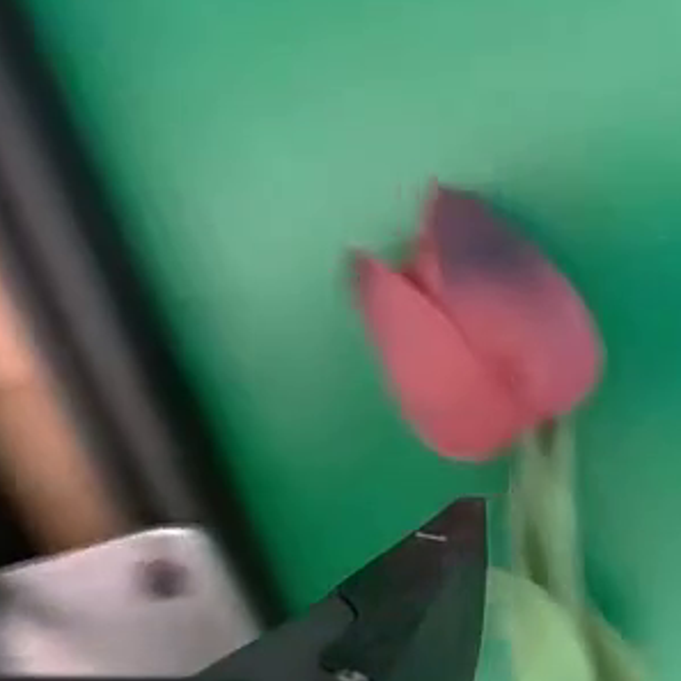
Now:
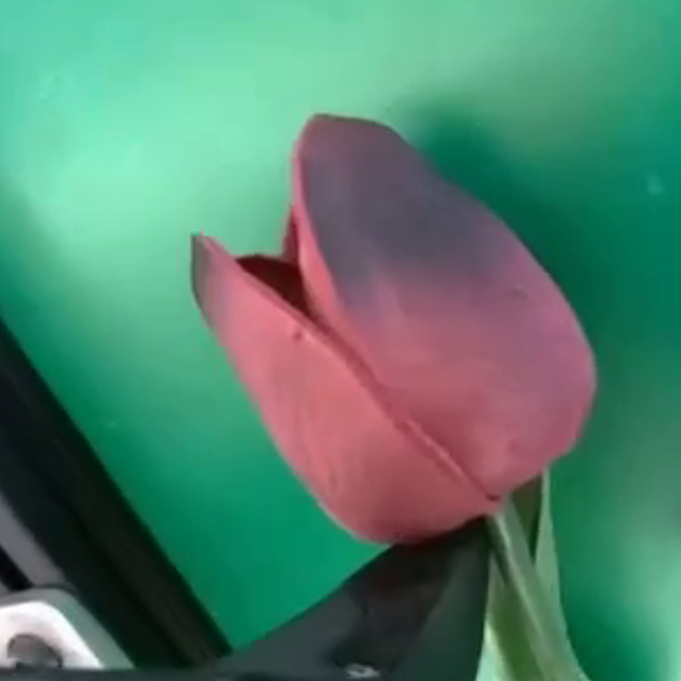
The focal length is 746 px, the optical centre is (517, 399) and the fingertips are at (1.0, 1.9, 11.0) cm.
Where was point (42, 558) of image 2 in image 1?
[185, 497]
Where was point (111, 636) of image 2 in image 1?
[233, 562]
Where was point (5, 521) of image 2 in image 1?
[162, 466]
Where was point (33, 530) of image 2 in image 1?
[182, 475]
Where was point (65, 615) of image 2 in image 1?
[196, 545]
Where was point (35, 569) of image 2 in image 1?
[178, 506]
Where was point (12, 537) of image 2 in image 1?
[165, 479]
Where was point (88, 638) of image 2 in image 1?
[213, 563]
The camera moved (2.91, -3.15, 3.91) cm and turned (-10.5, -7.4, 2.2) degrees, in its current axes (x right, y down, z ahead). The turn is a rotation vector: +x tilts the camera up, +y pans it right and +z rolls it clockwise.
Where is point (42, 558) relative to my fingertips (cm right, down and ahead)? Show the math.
In image 1: (185, 497)
Lens distortion: small
Without the rotation = (185, 497) rotated by (10.5, 7.4, -2.2) degrees = (298, 368)
Parallax in x = 298 - 42 = 256 px
Pixels from centre = 298 - 517 = -219 px
Depth = (focal length * move right - pixels from centre * move ahead) / parallax = (746 * 2.91 - (-219) * 3.91) / 256 = (2170.86 - (-856.29)) / 256 = 3027.15 / 256 = 11.8 cm
Right of the camera = (x - centre x) * depth / focal length = (42 - 517) * 11.8 / 746 = -7.5 cm
Down from the camera = (y - centre y) * depth / focal length = (558 - 399) * 11.8 / 746 = 2.5 cm
From the fingertips = (right, down, depth) - fingertips = (-7.5, 2.5, 11.8) - (1.0, 1.9, 11.0) = (-8.5, 0.6, 0.8) cm
If I closed now, would that point be between the fingertips? no
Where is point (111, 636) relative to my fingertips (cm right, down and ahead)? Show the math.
In image 1: (233, 562)
Lens distortion: small
Without the rotation = (233, 562) rotated by (10.5, 7.4, -2.2) degrees = (347, 427)
Parallax in x = 347 - 111 = 236 px
Pixels from centre = 347 - 517 = -170 px
Depth = (focal length * move right - pixels from centre * move ahead) / parallax = (746 * 2.91 - (-170) * 3.91) / 236 = (2170.86 - (-664.7)) / 236 = 2835.56 / 236 = 12.0 cm
Right of the camera = (x - centre x) * depth / focal length = (111 - 517) * 12.0 / 746 = -6.5 cm
Down from the camera = (y - centre y) * depth / focal length = (636 - 399) * 12.0 / 746 = 3.8 cm
From the fingertips = (right, down, depth) - fingertips = (-6.5, 3.8, 12.0) - (1.0, 1.9, 11.0) = (-7.5, 1.9, 1.0) cm
If I closed now, would that point be between the fingertips? no
